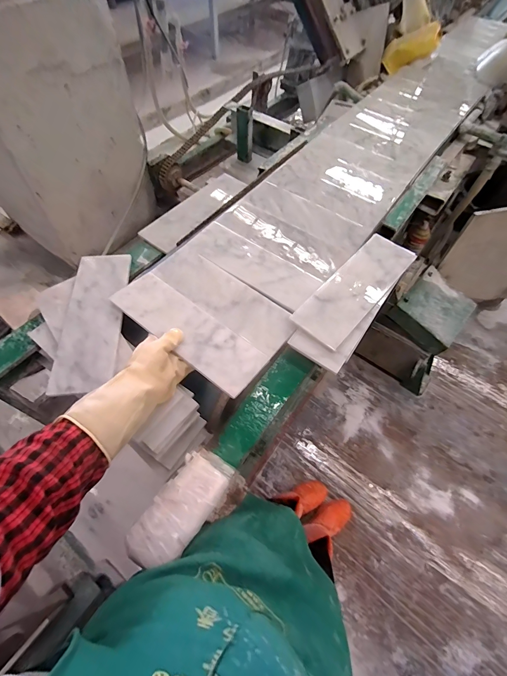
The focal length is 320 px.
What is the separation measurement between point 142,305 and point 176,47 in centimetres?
204.9

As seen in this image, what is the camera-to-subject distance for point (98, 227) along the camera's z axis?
1.48 metres

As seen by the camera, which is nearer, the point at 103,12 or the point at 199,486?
the point at 199,486

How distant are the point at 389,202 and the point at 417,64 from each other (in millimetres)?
823

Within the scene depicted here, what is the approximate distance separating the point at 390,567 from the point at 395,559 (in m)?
0.03

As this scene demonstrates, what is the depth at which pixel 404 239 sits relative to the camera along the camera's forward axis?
1096 millimetres

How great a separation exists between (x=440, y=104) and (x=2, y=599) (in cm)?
153.1

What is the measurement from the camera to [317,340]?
0.55m

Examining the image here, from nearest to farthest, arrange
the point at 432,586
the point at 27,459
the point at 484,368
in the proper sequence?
the point at 27,459 → the point at 432,586 → the point at 484,368

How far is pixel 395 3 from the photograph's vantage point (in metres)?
1.13

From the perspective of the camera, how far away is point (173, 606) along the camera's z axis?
34.2 cm

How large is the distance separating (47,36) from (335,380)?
1.51 meters

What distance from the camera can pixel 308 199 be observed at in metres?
0.77

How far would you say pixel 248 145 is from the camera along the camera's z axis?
1.36m

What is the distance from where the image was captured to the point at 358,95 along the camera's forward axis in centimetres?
114.6

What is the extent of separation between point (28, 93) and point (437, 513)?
6.363 ft

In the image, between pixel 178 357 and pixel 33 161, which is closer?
pixel 178 357

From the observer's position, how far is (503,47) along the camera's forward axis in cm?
106.5

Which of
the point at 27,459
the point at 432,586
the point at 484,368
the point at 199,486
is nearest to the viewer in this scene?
the point at 27,459

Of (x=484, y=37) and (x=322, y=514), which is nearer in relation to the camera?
(x=322, y=514)

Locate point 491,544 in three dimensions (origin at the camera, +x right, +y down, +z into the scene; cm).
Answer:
(80.8, 69.9, 107.0)

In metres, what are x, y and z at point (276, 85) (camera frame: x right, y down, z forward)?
(0.158, -1.776, 2.221)

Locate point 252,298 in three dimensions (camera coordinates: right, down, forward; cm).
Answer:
(-0.2, -7.6, 60.9)
